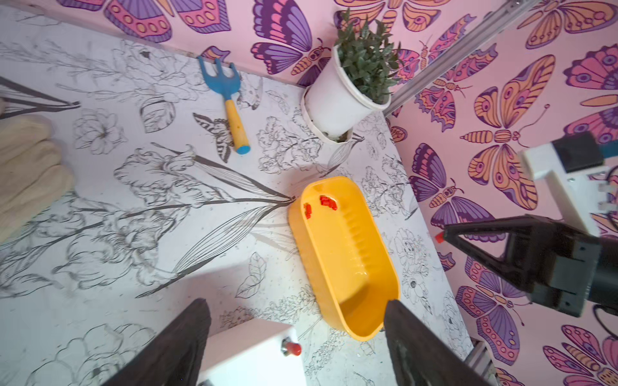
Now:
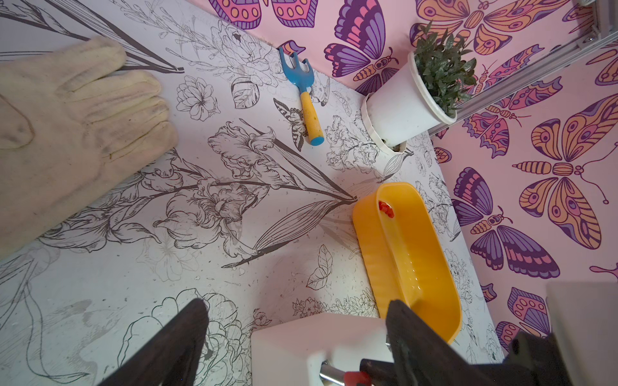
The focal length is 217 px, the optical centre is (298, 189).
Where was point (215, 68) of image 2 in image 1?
[119, 95]
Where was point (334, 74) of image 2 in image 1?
[270, 72]
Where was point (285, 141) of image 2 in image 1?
[209, 155]
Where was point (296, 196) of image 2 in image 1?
[223, 210]
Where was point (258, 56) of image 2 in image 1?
[172, 70]
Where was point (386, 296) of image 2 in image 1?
[320, 291]
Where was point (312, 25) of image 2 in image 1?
[229, 28]
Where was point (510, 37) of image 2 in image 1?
[438, 10]
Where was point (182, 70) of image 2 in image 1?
[79, 105]
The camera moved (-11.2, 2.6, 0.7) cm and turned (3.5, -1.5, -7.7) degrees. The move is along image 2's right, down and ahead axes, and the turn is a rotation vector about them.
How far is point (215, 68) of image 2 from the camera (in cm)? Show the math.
Match in image 1: (119, 95)
Lens distortion: small, but non-square pixels can throw off triangulation
Depth ≈ 32.5 cm
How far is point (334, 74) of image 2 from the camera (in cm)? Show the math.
Match in image 1: (270, 72)
Lens distortion: small, but non-square pixels can throw off triangulation
Depth ≈ 54.3 cm
